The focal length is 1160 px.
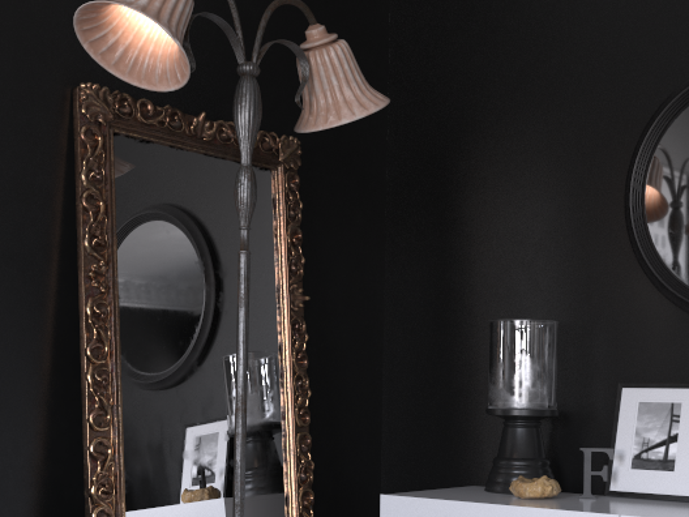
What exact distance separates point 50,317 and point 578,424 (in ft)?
6.25

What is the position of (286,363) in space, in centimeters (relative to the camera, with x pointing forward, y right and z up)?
(425, -21, -39)

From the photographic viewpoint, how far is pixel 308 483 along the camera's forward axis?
13.9 feet

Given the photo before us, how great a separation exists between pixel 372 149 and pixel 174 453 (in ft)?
5.47

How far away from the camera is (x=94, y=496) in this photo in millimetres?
3528

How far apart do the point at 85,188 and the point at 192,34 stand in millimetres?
775

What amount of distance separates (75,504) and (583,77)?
237 centimetres

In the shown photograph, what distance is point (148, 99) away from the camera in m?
3.94

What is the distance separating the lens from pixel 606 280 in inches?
165

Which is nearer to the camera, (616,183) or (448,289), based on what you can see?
(616,183)

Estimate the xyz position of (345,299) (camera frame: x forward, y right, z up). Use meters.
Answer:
(4.69, 0.00, -0.17)

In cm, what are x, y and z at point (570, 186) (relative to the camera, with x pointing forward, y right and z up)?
(434, 85, 27)

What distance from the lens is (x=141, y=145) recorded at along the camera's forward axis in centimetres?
391

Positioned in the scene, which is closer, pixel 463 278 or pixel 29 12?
pixel 29 12

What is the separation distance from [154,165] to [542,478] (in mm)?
1663

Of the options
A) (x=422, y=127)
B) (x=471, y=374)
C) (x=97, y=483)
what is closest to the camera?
(x=97, y=483)

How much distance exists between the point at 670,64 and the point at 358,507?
6.91ft

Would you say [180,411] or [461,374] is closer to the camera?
[180,411]

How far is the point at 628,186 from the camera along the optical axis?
4130mm

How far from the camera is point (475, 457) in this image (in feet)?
14.7

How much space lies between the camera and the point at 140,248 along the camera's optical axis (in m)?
3.84

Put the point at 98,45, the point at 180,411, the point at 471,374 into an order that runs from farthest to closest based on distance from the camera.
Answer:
the point at 471,374 → the point at 180,411 → the point at 98,45

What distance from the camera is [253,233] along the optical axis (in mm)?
4245
